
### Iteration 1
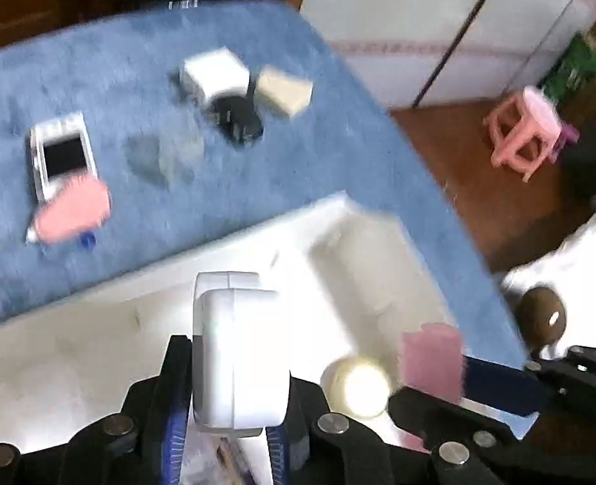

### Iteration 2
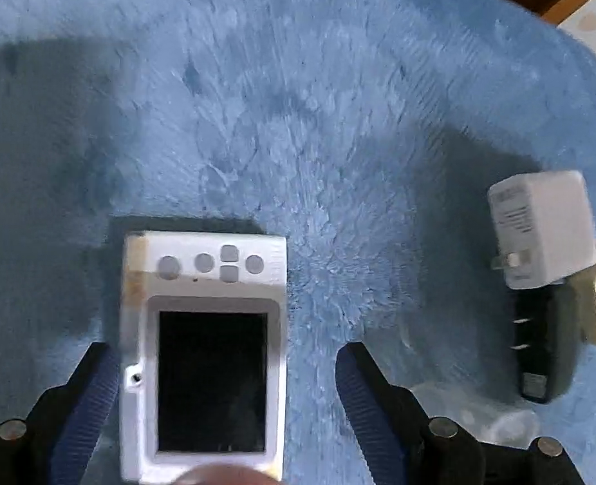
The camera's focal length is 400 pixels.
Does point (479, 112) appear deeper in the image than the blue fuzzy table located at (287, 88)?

yes

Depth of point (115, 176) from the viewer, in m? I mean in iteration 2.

around 0.140 m

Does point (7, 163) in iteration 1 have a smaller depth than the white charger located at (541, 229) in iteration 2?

no

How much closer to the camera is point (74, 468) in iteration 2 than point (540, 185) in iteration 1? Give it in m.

1.629 m

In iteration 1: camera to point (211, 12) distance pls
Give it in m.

around 0.467 m

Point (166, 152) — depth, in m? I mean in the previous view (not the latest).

around 0.349 m

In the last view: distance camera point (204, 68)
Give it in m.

around 0.156 m

